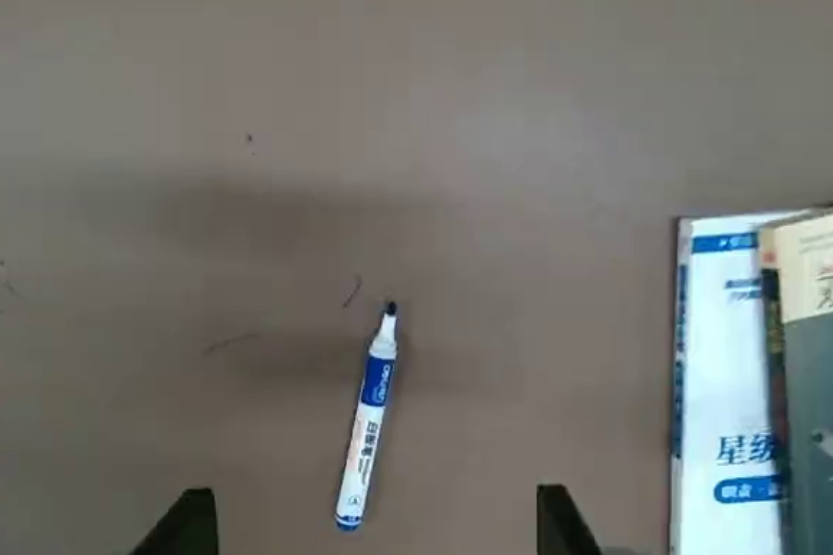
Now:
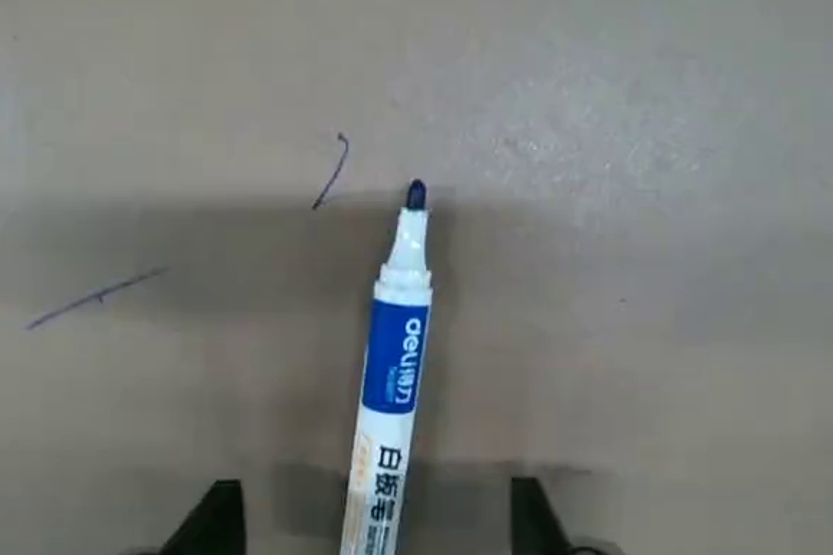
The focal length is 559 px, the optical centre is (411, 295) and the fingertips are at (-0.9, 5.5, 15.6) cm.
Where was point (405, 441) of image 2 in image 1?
[380, 419]
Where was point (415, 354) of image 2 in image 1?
[386, 380]
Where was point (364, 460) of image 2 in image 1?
[360, 428]
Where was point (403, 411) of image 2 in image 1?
[379, 406]
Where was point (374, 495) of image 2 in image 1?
[364, 444]
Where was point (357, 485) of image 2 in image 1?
[355, 440]
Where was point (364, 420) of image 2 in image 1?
[361, 409]
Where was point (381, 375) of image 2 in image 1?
[371, 390]
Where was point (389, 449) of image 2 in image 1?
[372, 422]
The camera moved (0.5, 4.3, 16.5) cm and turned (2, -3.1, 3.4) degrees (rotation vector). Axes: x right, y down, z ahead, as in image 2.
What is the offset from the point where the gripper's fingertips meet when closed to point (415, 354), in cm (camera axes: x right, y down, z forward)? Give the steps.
In image 1: (386, 380)
Lens distortion: small
Without the rotation = (386, 380) rotated by (-2, 3.1, -3.4) degrees = (422, 400)
Shift in y = 400 - 354 = 46 px
Pixels from centre = 400 - 295 = 105 px
Depth = (focal length * move down - pixels from centre * move ahead) / shift = (559 * 4.3 - 105 * 16.5) / 46 = (2403.7 - 1732.5) / 46 = 671.2 / 46 = 14.6 cm
Right of the camera = (x - centre x) * depth / focal length = (415 - 411) * 14.6 / 559 = 0.1 cm
Down from the camera = (y - centre y) * depth / focal length = (354 - 295) * 14.6 / 559 = 1.5 cm
From the fingertips = (right, down, depth) - fingertips = (0.1, 1.5, 14.6) - (-0.9, 5.5, 15.6) = (1.0, -4.0, -1.0) cm
Between the fingers? no
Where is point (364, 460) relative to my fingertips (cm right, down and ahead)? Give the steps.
In image 1: (360, 428)
Lens distortion: small
Without the rotation = (360, 428) rotated by (-2, 3.1, -3.4) degrees = (399, 450)
Shift in x = 399 - 364 = 35 px
Pixels from centre = 399 - 411 = -12 px
Depth = (focal length * move right - pixels from centre * move ahead) / shift = (559 * 0.5 - (-12) * 16.5) / 35 = (279.5 - (-198)) / 35 = 477.5 / 35 = 13.6 cm
Right of the camera = (x - centre x) * depth / focal length = (364 - 411) * 13.6 / 559 = -1.1 cm
Down from the camera = (y - centre y) * depth / focal length = (460 - 295) * 13.6 / 559 = 4.0 cm
From the fingertips = (right, down, depth) - fingertips = (-1.1, 4.0, 13.6) - (-0.9, 5.5, 15.6) = (-0.2, -1.5, -2.0) cm
Between the fingers? maybe
